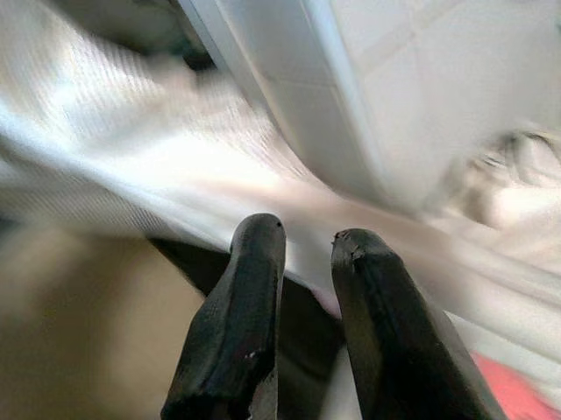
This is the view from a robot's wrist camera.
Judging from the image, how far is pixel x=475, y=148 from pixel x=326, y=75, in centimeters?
It's about 16.3 cm.
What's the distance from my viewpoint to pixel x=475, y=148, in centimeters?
Roughly 30.9 cm from the viewpoint.
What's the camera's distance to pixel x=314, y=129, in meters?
About 0.301 m from the camera.
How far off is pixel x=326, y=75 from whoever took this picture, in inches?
About 9.3 in.
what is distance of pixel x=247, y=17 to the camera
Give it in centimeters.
It's about 26.8 cm away.
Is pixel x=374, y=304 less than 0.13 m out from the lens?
Yes
